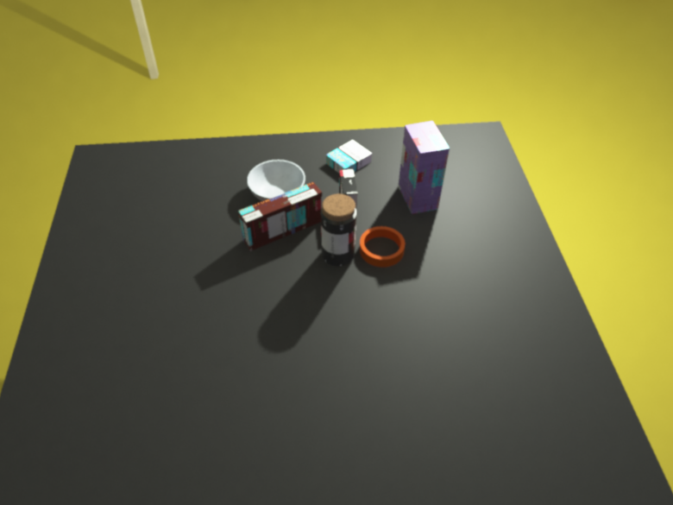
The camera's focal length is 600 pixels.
how far away is the spot at [328, 253] from the box located at [349, 157]
Use a full sentence. Measured in 3D, the distance from the box located at [349, 157] to the spot at [328, 253] is 31.2 centimetres.
Can you tell me which is farther away, the spot at [212, 492] or the box located at [349, 157]? Use a full sentence. Of the spot at [212, 492] and the box located at [349, 157], the one farther from the camera is the box located at [349, 157].
Report the depth value at the spot at [254, 211]. Use a full sentence. The spot at [254, 211] appears at a camera distance of 118.8 centimetres.
Between the spot at [190, 296] and the spot at [283, 90], what's closest to the camera? Use a full sentence. Of the spot at [190, 296] and the spot at [283, 90], the one in front from the camera's view is the spot at [190, 296].
Can you tell if the spot at [328, 253] is closer to the camera than the spot at [378, 125]? (Y/N) Y
Could you estimate how far the spot at [330, 230] is from the camera? Use a full sentence. Along the camera's viewing axis, the spot at [330, 230] is 112.8 centimetres out.
In three-dimensional space, how far apart are the spot at [212, 492] and the spot at [378, 125]? Use a full sentence. The estimated distance from the spot at [378, 125] to the spot at [212, 492] is 197.5 centimetres.
Kindly provide the distance between the spot at [283, 90] and the spot at [254, 211]. Use a full sentence. The Euclidean distance from the spot at [283, 90] to the spot at [254, 211] measures 174.3 centimetres.
